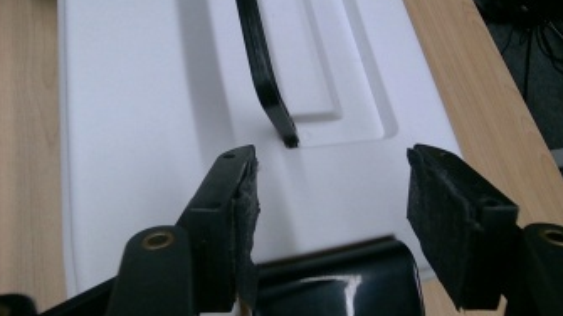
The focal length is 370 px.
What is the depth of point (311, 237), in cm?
14.4
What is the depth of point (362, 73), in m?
0.190
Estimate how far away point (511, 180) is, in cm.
37.5
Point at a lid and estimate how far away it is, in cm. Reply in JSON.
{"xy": [130, 79], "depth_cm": 14.7}
